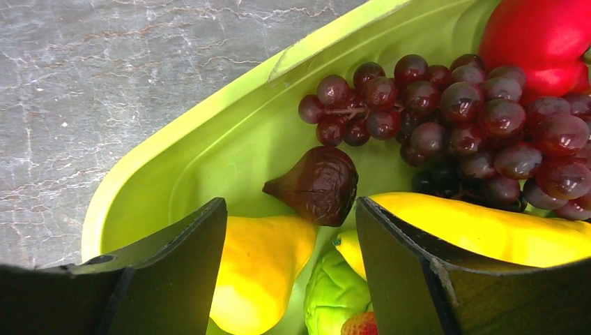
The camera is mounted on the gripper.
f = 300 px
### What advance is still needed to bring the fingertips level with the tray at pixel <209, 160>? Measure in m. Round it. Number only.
0.05

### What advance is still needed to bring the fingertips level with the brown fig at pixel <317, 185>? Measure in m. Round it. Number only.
0.02

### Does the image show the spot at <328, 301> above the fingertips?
Nope.

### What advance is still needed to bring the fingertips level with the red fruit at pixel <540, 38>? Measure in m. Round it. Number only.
0.08

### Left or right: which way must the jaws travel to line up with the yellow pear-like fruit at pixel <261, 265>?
left

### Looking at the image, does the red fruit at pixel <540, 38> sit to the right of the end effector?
Yep.

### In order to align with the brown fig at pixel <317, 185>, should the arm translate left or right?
right

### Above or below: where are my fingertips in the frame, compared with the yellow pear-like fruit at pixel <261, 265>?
Above.

